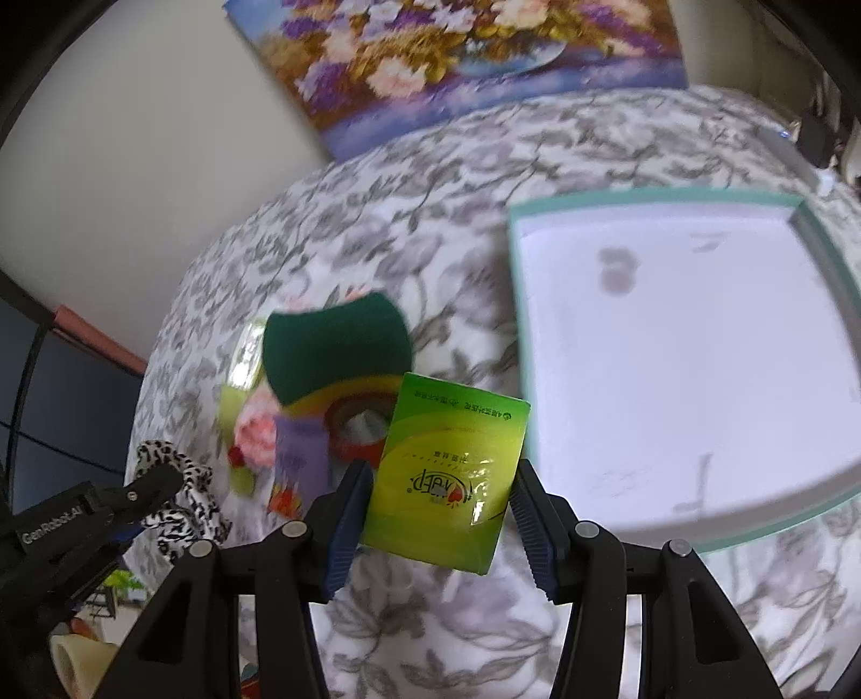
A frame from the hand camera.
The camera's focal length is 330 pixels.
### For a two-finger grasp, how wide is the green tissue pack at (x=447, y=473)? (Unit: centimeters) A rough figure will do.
4cm

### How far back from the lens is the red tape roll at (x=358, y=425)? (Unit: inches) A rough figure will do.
8in

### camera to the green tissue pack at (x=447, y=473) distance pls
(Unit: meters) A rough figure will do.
0.10m

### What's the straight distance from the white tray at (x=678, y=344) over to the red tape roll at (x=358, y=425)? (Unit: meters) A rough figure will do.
0.21m

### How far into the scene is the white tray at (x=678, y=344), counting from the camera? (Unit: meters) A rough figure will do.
0.16m

